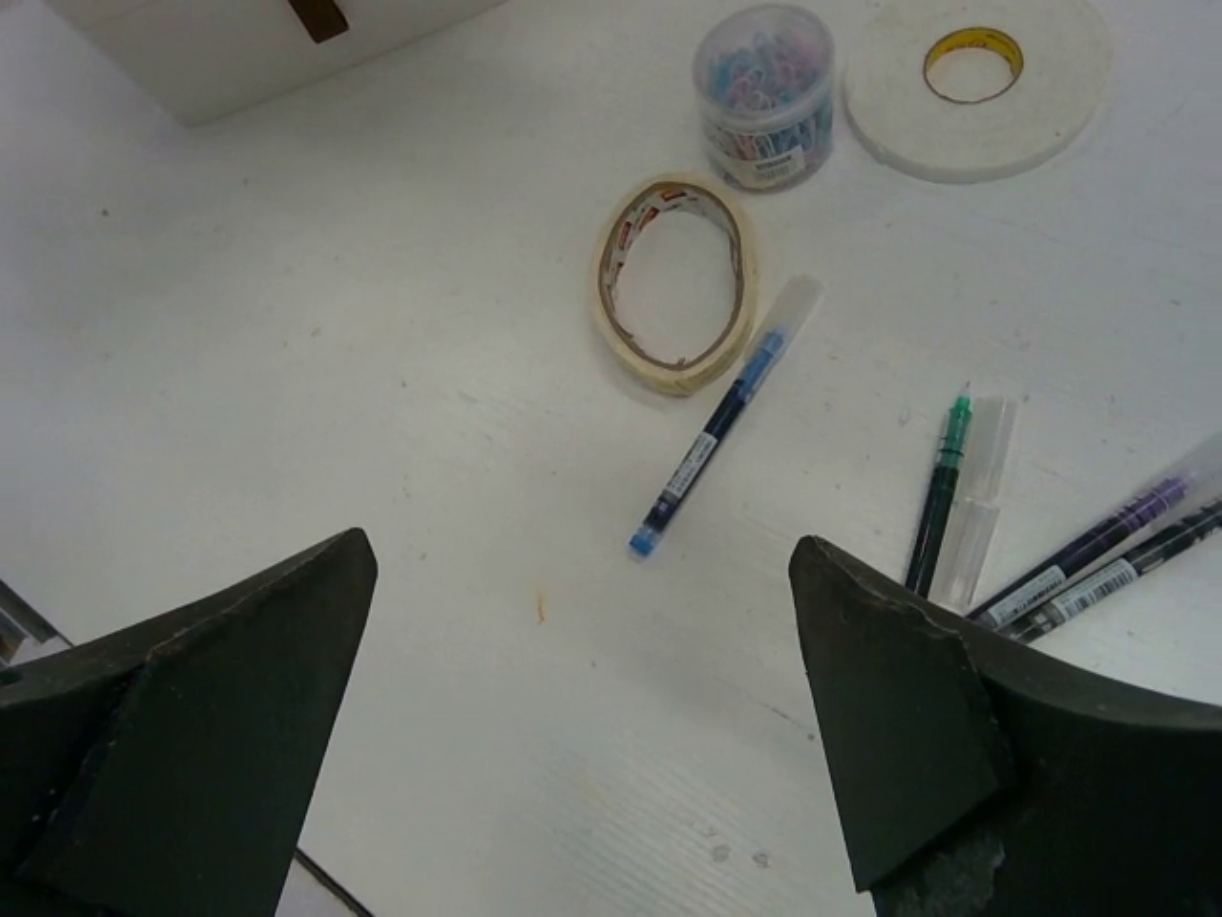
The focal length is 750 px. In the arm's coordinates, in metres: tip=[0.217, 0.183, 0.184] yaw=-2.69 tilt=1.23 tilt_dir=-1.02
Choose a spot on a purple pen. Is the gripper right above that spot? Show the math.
Purple pen: at (1198, 469)
Where the gripper would land: (706, 642)
Offset right in the picture ≈ 0.185 m
Offset up in the picture ≈ 0.059 m
Picture right, in the arm's axes = (cos(yaw), sin(yaw)) = (cos(-2.69), sin(-2.69)) = (-0.900, -0.436)
Picture up, in the arm's axes = (-sin(yaw), cos(yaw)) = (0.436, -0.900)
Move = offset right × picture right + offset up × picture up = 0.185 × (-0.900, -0.436) + 0.059 × (0.436, -0.900) = (-0.141, -0.134) m
New position = tip + move = (0.217, 0.183) + (-0.141, -0.134) = (0.076, 0.049) m
Length of the move = √((-0.141)² + (-0.134)²) = 0.195 m
Lined up (within 0.02 m)? 0.195 ≥ 0.02, so no
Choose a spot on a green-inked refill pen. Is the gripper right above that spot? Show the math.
Green-inked refill pen: at (930, 533)
Where the gripper would land: (706, 642)
Offset right in the picture ≈ 0.089 m
Offset up in the picture ≈ 0.038 m
Picture right, in the arm's axes = (cos(yaw), sin(yaw)) = (cos(-2.69), sin(-2.69)) = (-0.900, -0.436)
Picture up, in the arm's axes = (-sin(yaw), cos(yaw)) = (0.436, -0.900)
Move = offset right × picture right + offset up × picture up = 0.089 × (-0.900, -0.436) + 0.038 × (0.436, -0.900) = (-0.064, -0.073) m
New position = tip + move = (0.217, 0.183) + (-0.064, -0.073) = (0.153, 0.110) m
Length of the move = √((-0.064)² + (-0.073)²) = 0.097 m
Lined up (within 0.02 m)? 0.097 ≥ 0.02, so no
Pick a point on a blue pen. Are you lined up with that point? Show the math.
Blue pen: at (795, 304)
Where the gripper would land: (706, 642)
Offset right in the picture ≈ 0.045 m
Offset up in the picture ≈ 0.145 m
Picture right, in the arm's axes = (cos(yaw), sin(yaw)) = (cos(-2.69), sin(-2.69)) = (-0.900, -0.436)
Picture up, in the arm's axes = (-sin(yaw), cos(yaw)) = (0.436, -0.900)
Move = offset right × picture right + offset up × picture up = 0.045 × (-0.900, -0.436) + 0.145 × (0.436, -0.900) = (0.023, -0.150) m
New position = tip + move = (0.217, 0.183) + (0.023, -0.150) = (0.240, 0.033) m
Length of the move = √(0.023² + (-0.150)²) = 0.152 m
Lined up (within 0.02 m)? 0.152 ≥ 0.02, so no
